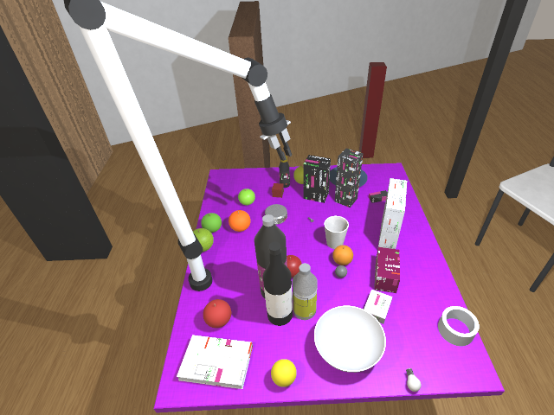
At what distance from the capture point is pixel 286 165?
1492 mm

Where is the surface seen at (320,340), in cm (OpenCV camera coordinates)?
(12.2, 36.4, 99.4)

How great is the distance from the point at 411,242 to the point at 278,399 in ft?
2.303

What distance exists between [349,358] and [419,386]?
185 millimetres

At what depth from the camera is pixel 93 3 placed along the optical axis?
630 millimetres

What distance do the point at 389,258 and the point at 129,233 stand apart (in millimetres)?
1794

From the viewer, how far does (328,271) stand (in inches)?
47.67

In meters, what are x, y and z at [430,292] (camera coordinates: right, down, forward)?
(0.485, 0.269, 1.123)

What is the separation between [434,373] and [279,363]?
0.409m

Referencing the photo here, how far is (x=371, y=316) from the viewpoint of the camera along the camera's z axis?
1004mm

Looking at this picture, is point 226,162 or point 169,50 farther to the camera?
point 226,162

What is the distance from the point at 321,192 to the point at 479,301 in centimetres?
113.4

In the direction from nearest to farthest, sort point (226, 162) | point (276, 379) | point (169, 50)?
point (169, 50) → point (276, 379) → point (226, 162)

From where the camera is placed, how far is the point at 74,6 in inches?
24.41

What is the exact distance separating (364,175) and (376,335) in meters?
0.767

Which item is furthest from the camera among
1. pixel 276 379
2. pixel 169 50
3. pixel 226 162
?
pixel 226 162

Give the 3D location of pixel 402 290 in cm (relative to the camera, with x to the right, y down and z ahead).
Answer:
(39.8, 26.5, 113.4)

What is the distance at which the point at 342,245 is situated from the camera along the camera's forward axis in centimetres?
120.9

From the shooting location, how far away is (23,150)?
174.2 centimetres

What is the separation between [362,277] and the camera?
118.4 cm

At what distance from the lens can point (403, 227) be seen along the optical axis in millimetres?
1344
